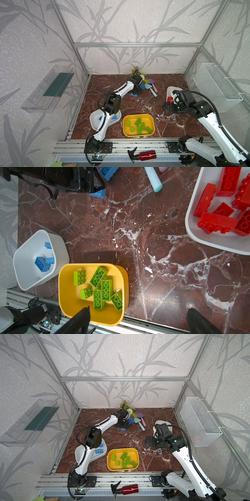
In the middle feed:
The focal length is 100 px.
Q1. lateral offset of the white tub at <61, 249> from the gripper fingers?
(1) left 284 mm
(2) right 284 mm
A1. 1

Q2. 160 mm forward along the gripper axis — would that still leave it short of the white tub at <61, 249>?
(1) Yes
(2) No
A2. 1

